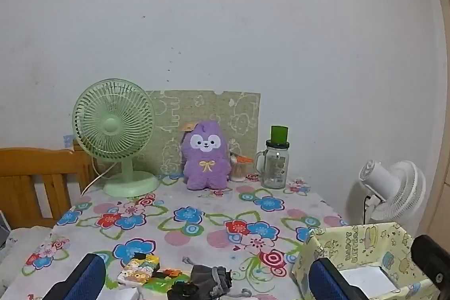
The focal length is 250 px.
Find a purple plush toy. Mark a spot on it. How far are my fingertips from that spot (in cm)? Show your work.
Where the fingertips would meet: at (205, 249), depth ~ 13.1 cm
Purple plush toy: at (204, 147), depth ~ 72.4 cm
Forward = object depth - fingertip depth = 72.4 - 13.1 = 59.3 cm
Right of the fingertips ~ -0.5 cm
Down from the fingertips ~ -14.9 cm
Total distance = sqrt(forward**2 + right**2 + down**2) = sqrt(59.3**2 + (-0.5)**2 + (-14.9)**2) = 61.1 cm
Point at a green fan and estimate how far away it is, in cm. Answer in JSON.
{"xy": [113, 115], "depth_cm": 54.3}
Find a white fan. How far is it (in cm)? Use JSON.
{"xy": [398, 188], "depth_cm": 70.4}
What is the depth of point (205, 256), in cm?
44.0
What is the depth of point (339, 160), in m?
0.87
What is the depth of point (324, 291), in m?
0.09
